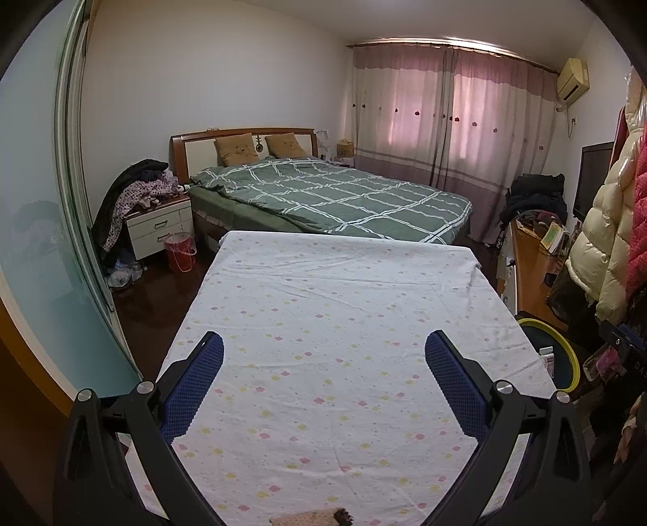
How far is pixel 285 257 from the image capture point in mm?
526

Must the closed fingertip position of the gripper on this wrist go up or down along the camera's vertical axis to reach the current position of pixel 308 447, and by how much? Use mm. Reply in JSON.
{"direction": "down", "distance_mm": 152}

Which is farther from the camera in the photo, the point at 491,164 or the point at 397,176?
the point at 397,176

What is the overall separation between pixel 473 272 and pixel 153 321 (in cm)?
164.6

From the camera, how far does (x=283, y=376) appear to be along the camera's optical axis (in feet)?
0.936

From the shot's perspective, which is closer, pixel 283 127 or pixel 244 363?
pixel 244 363

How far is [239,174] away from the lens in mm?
1972

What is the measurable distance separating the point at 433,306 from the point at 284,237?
0.356 meters

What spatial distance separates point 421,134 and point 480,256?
1721 millimetres

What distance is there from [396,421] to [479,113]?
11.018ft

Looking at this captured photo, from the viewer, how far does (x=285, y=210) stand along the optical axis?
1.345 m

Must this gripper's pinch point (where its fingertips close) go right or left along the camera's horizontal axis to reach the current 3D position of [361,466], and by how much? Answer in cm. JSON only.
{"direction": "right", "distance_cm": 4.1}

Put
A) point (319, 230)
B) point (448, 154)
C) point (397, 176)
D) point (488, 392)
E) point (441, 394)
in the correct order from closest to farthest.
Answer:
1. point (488, 392)
2. point (441, 394)
3. point (319, 230)
4. point (448, 154)
5. point (397, 176)

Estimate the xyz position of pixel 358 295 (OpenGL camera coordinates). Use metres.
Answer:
(0.066, -0.052, -0.435)

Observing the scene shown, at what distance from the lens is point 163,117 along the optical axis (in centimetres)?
162.7

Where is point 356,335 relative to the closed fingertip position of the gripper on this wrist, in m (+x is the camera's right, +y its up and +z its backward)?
(0.053, -0.067, -0.224)

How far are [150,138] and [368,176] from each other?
88.04 inches

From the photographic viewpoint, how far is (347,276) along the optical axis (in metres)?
0.487

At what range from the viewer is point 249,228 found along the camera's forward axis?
1430 millimetres

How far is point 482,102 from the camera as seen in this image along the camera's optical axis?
205.4 cm

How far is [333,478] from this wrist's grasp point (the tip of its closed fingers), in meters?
0.179

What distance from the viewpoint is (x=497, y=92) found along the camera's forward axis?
1.842 metres

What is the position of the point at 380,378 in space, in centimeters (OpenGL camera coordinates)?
(7.7, -14.3, -29.1)

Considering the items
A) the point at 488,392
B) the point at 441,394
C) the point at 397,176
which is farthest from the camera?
the point at 397,176

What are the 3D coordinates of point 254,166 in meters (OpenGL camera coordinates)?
(-0.624, 0.944, -2.152)

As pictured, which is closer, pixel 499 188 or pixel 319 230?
pixel 319 230

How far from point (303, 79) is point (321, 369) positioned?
341.7 cm
